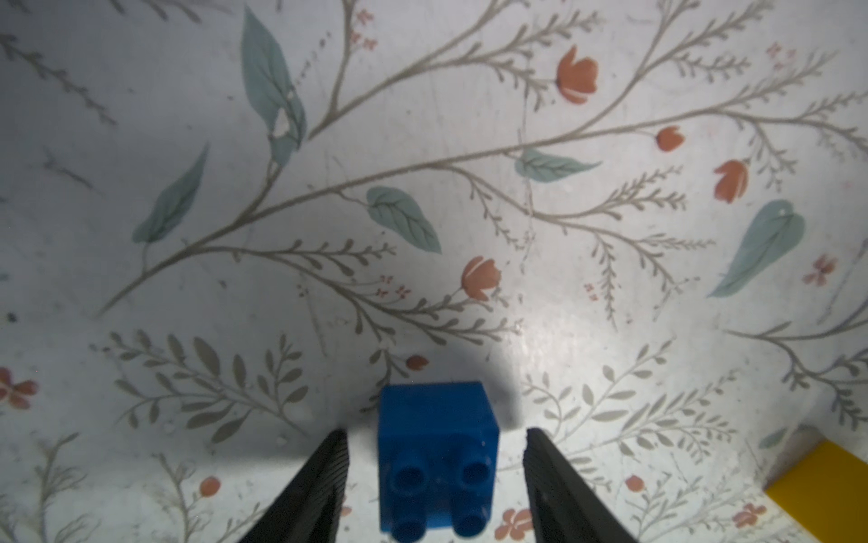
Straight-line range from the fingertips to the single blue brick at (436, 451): 0.7in.
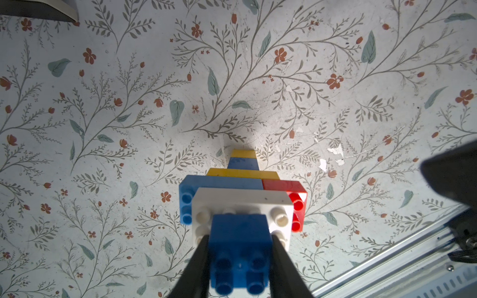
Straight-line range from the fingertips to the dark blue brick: 0.8in.
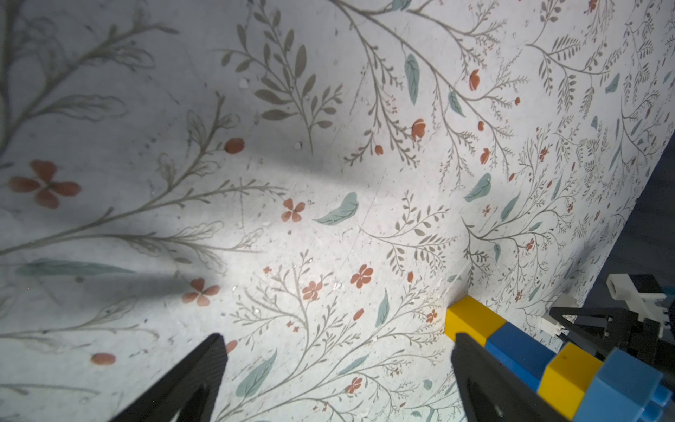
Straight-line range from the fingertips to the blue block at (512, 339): 7.2in.
